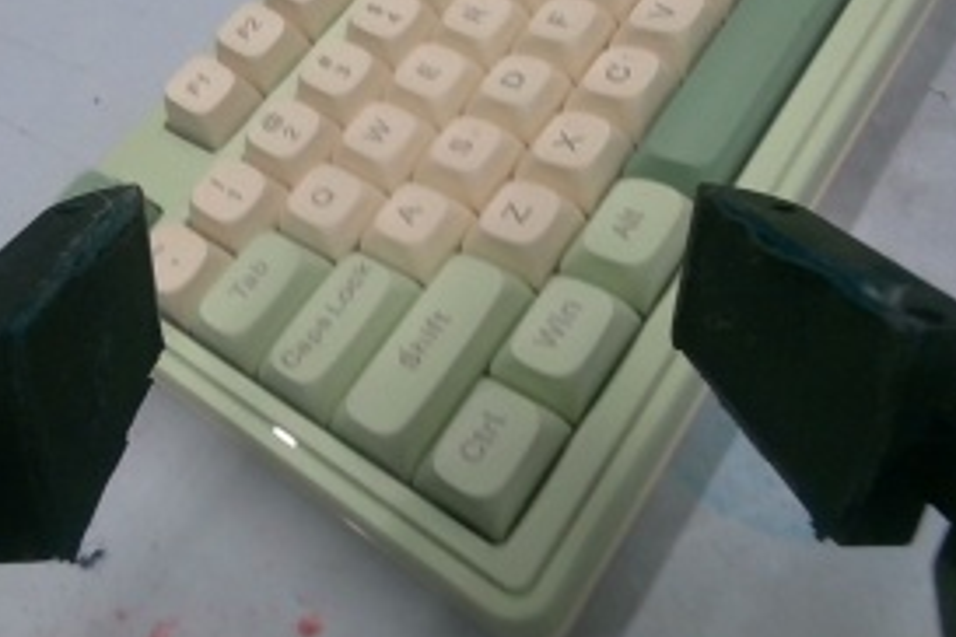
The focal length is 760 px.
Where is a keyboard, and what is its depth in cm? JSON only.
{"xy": [544, 43], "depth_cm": 16.1}
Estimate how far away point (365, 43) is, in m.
0.175
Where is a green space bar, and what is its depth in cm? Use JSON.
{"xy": [716, 117], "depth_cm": 14.1}
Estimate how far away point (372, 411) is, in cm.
12.9
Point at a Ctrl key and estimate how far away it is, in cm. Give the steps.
Pixel: (499, 446)
Endpoints: (456, 513), (527, 401)
Size in the image = √((527 - 456)² + (513 - 401)²) = 133 px
Real size ≈ 2.1 cm
Depth = focal length × real size / size in the image = 760 × 2.1 / 133 = 12.0 cm
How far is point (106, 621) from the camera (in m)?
0.156
